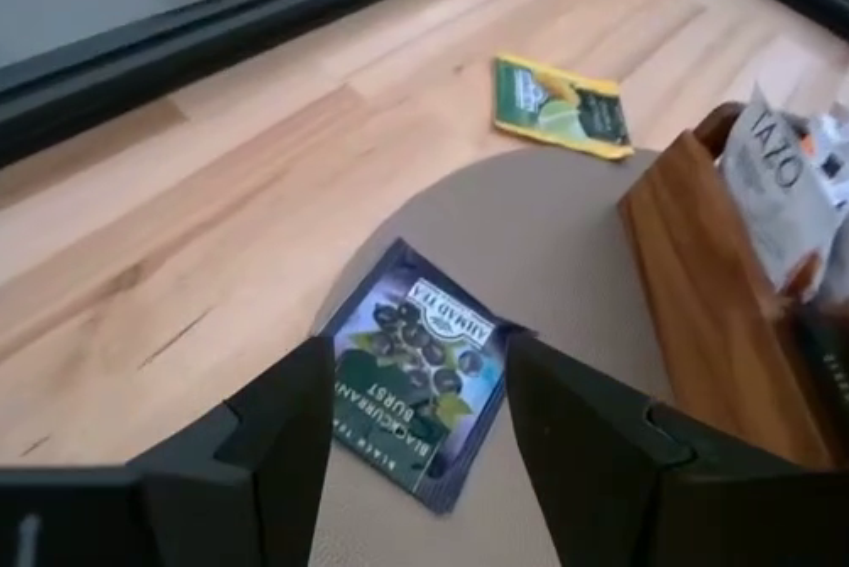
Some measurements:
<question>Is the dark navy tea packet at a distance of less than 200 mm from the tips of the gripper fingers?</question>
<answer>Yep</answer>
